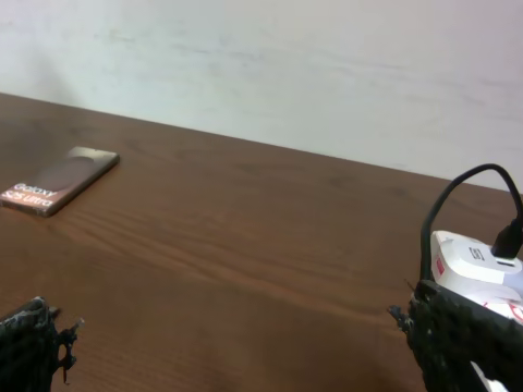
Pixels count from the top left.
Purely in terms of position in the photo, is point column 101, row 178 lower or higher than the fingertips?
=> higher
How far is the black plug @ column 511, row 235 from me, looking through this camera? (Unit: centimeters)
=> 29.1
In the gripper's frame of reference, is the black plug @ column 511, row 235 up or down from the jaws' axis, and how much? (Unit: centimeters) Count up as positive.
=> -8.1
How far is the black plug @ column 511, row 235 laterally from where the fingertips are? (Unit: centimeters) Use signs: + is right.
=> +24.1
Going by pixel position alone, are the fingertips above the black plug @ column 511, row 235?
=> no
